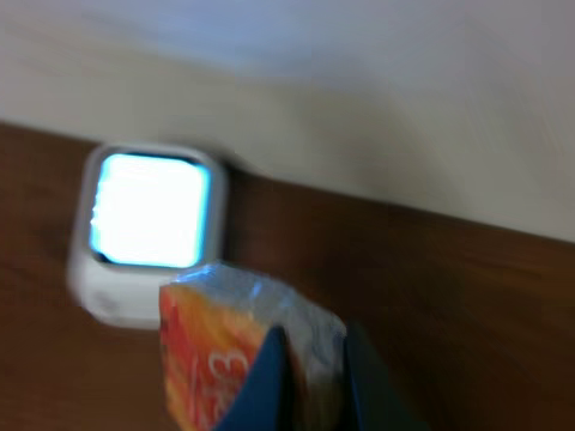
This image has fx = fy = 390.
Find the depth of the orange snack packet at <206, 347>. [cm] 10 cm
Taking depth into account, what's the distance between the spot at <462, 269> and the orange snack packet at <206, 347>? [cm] 32 cm
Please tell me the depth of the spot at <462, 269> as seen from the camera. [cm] 36 cm
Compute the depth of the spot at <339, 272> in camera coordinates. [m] 0.35 m
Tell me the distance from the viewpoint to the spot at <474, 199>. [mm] 325 mm
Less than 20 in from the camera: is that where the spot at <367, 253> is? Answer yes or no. yes
